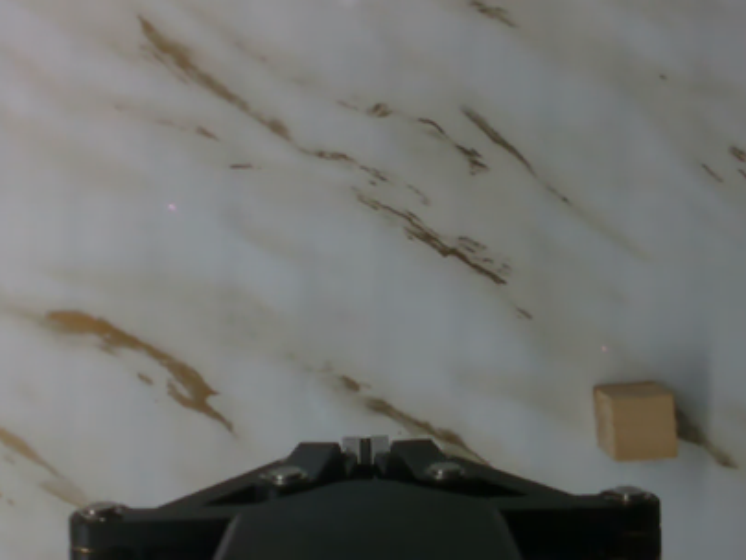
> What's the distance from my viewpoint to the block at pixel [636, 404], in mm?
It's 389 millimetres away.
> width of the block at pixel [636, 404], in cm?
Looks like 3.6 centimetres.
